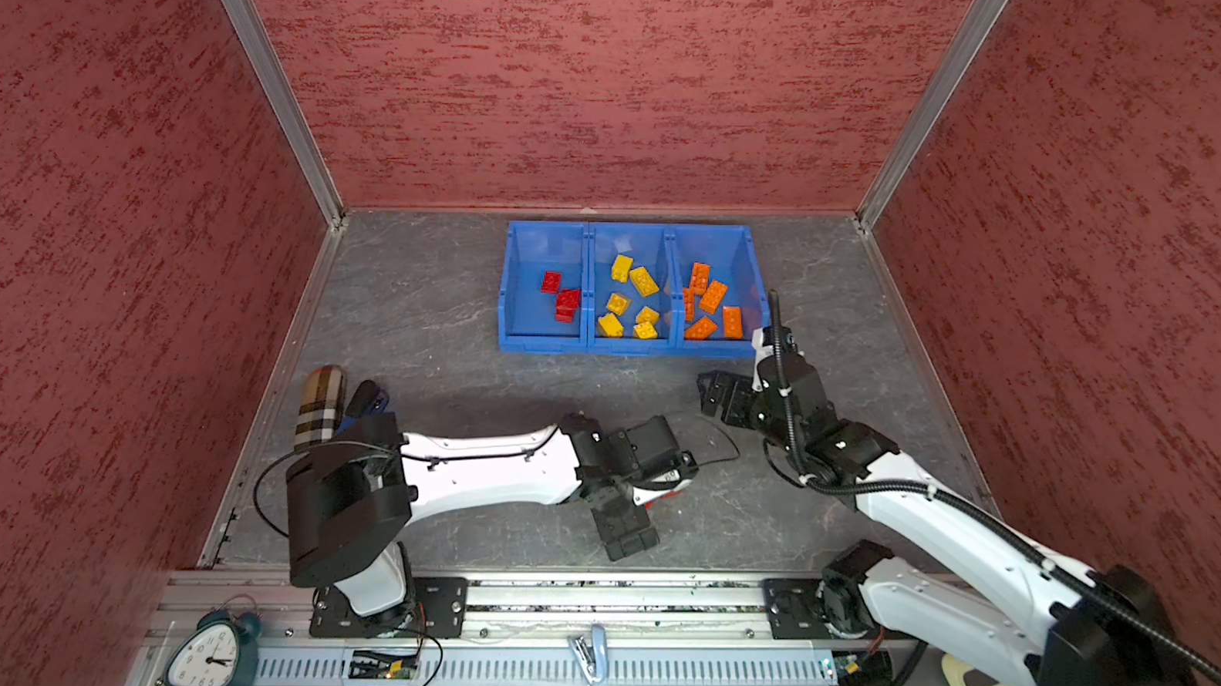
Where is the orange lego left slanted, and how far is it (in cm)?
(704, 327), 104.1 cm
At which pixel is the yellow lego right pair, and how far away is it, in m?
(616, 303), 1.069 m
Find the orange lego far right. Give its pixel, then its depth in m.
(699, 277), 1.106 m
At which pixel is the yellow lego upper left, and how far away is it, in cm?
(611, 328), 101.2 cm
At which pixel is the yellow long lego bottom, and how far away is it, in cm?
(643, 281), 109.9 cm
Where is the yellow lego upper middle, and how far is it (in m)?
(622, 264), 1.121 m
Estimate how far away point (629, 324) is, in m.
1.023
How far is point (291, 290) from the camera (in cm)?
111.5
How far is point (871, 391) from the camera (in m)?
0.974
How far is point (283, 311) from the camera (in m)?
1.092
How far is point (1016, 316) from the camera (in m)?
0.856
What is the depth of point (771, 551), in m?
0.813
